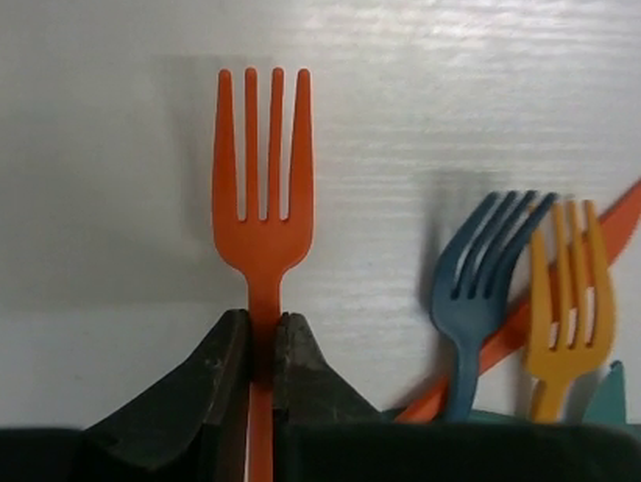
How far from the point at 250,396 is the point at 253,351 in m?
0.011

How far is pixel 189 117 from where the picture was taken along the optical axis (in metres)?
0.141

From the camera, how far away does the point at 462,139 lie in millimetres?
151

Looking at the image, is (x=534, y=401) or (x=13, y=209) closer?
(x=13, y=209)

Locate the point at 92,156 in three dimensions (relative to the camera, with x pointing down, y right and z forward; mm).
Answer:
(-20, -54, 142)

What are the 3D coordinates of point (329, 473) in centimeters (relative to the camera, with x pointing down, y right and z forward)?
(1.3, 0.1, 3.4)

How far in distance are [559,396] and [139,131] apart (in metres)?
0.132

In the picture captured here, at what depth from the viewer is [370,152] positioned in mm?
150

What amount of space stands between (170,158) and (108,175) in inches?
0.61

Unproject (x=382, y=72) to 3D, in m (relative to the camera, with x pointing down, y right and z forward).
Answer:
(-0.039, 0.014, 0.143)

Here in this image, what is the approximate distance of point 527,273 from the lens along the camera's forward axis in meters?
0.167

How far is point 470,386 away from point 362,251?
0.049 m

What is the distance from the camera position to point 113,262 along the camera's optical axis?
151 mm

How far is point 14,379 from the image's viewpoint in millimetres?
159

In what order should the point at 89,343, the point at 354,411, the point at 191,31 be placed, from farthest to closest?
the point at 89,343 > the point at 191,31 > the point at 354,411

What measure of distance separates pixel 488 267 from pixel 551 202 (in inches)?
0.88

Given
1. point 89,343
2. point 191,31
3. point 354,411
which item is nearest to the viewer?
point 354,411

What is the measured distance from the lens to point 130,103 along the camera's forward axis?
139mm

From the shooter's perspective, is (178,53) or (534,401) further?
(534,401)

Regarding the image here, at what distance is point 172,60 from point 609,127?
107 mm

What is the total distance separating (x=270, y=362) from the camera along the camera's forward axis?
0.475 ft

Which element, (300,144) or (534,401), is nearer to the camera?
(300,144)

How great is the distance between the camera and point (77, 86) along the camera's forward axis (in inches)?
5.36
